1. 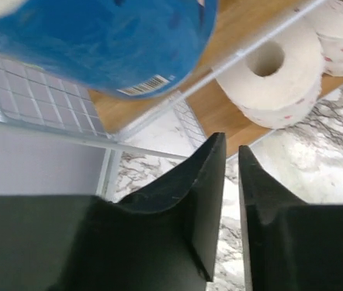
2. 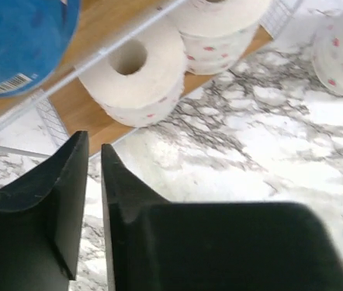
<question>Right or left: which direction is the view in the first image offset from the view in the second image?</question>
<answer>left</answer>
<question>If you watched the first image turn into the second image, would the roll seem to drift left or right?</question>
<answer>left</answer>
